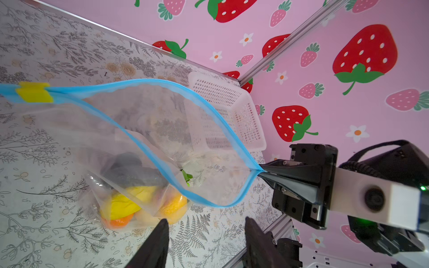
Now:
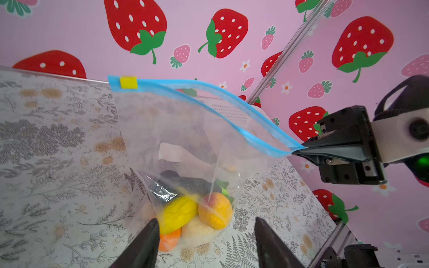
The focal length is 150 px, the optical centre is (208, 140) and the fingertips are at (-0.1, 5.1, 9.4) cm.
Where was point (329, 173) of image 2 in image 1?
[281, 200]
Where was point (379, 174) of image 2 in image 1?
[322, 220]
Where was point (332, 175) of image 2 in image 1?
[282, 203]
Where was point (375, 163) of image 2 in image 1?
[323, 209]
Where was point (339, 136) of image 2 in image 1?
[301, 171]
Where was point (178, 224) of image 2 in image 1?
[129, 211]
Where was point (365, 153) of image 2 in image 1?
[318, 196]
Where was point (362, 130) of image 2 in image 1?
[324, 173]
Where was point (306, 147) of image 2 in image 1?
[266, 171]
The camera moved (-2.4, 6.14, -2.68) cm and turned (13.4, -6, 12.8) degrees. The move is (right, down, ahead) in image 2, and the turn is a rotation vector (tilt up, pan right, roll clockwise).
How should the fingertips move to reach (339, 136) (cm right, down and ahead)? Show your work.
In image 1: (301, 171)
Lens distortion: small
With the camera's turn undone = (301, 171) rotated by (-13.4, 6, -12.8) degrees = (341, 187)
Parallax in y = 187 - 136 = 51 px
Pixels from centre = 187 - 140 = 47 px
Depth = (focal length * move down - pixels from centre * move ahead) / parallax = (150 * 6.14 - 47 * (-2.68)) / 51 = (921 - (-125.96)) / 51 = 1046.96 / 51 = 20.5 cm
Right of the camera = (x - centre x) * depth / focal length = (339 - 208) * 20.5 / 150 = 17.9 cm
Down from the camera = (y - centre y) * depth / focal length = (136 - 140) * 20.5 / 150 = -0.5 cm
From the fingertips = (right, down, depth) - fingertips = (17.9, -0.5, 20.5) - (-0.1, 5.1, 9.4) = (18.0, -5.6, 11.1) cm
Is that point where the fingertips would close? no
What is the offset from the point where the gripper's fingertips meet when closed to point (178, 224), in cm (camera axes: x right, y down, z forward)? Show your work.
In image 1: (129, 211)
Lens distortion: small
With the camera's turn undone = (129, 211) rotated by (-13.4, 6, -12.8) degrees = (160, 272)
Parallax in y = 272 - 224 = 48 px
Pixels from centre = 272 - 140 = 132 px
Depth = (focal length * move down - pixels from centre * move ahead) / parallax = (150 * 6.14 - 132 * (-2.68)) / 48 = (921 - (-353.76)) / 48 = 1274.76 / 48 = 26.6 cm
Right of the camera ~ -5.2 cm
Down from the camera ~ 13.8 cm
From the fingertips = (right, down, depth) - fingertips = (-5.2, 13.8, 26.6) - (-0.1, 5.1, 9.4) = (-5.1, 8.7, 17.2) cm
Is that point where the fingertips would close? no
